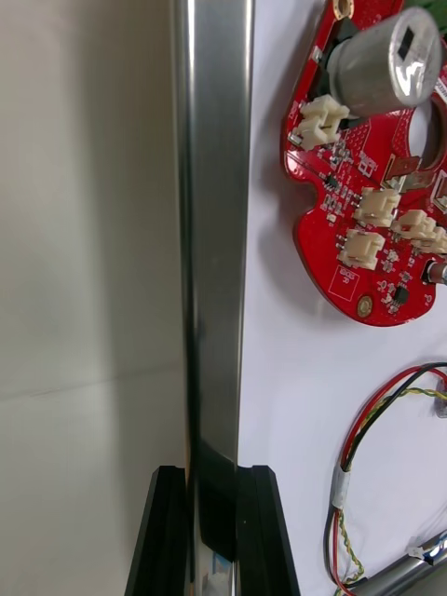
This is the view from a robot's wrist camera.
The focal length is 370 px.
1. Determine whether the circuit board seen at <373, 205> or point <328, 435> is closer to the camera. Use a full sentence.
Out of the circuit board seen at <373, 205> and point <328, 435>, closest to the camera is the circuit board seen at <373, 205>.
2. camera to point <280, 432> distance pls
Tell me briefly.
Measured from the camera, point <280, 432> is 15.7 cm away.
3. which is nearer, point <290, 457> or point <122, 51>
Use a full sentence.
Of point <290, 457> and point <122, 51>, nearest the camera position is point <122, 51>.
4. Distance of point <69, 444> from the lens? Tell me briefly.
From the lens, point <69, 444> is about 12.0 cm away.
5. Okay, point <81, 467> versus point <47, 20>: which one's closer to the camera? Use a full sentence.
From the camera's viewpoint, the closer of point <81, 467> and point <47, 20> is point <47, 20>.
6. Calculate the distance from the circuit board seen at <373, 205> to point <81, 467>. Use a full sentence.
Point <81, 467> lies at a distance from the circuit board seen at <373, 205> of about 13.2 cm.
